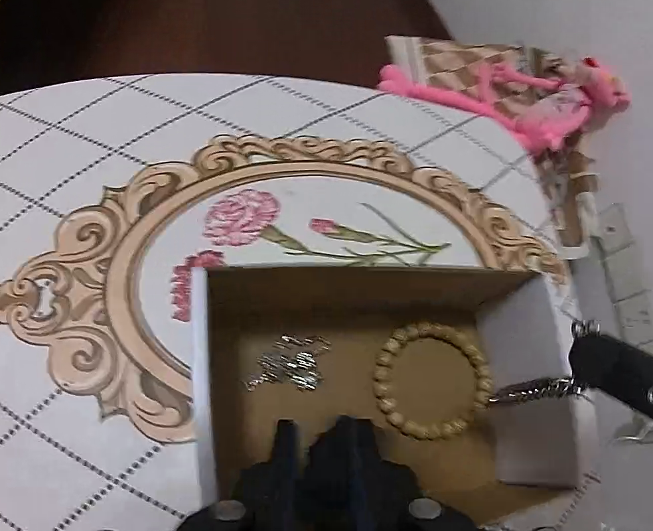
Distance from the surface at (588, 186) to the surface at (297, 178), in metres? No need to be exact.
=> About 0.68 m.
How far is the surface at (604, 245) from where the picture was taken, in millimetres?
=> About 662 mm.
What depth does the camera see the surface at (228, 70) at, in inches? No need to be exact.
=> About 36 in.
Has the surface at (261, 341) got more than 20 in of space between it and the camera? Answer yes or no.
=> No.
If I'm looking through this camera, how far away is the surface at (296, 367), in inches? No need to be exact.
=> About 8 in.
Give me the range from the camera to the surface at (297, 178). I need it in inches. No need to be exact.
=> About 10 in.
